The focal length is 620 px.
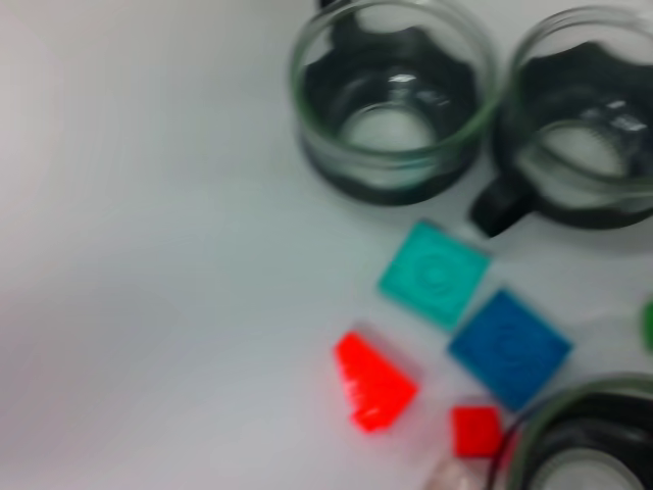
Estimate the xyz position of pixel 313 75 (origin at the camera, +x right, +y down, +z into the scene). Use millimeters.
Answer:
(-7, -68, 244)

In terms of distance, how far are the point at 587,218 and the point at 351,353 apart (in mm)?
100

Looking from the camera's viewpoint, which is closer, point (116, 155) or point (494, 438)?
point (494, 438)

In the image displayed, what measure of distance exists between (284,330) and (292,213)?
50mm

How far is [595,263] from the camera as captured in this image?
243 millimetres

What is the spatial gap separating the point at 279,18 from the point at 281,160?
7.8cm

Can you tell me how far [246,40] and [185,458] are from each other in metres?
0.188

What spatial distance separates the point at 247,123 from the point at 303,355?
0.109 meters

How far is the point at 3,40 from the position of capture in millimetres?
300

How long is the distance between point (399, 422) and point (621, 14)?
0.562ft

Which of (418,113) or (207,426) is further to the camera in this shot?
(418,113)

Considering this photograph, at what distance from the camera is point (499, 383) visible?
8.59 inches

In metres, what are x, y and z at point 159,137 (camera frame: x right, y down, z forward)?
(-0.077, -0.049, 0.275)

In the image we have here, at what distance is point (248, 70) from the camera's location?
0.942 feet

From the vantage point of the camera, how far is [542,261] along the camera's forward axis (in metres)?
0.244

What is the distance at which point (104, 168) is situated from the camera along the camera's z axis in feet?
0.886

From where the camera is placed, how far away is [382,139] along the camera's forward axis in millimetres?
270

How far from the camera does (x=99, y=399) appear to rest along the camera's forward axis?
0.760 ft

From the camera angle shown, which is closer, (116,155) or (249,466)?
(249,466)

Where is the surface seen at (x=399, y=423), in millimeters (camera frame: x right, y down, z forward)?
(24, 63, 223)

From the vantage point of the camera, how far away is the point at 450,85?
0.831ft
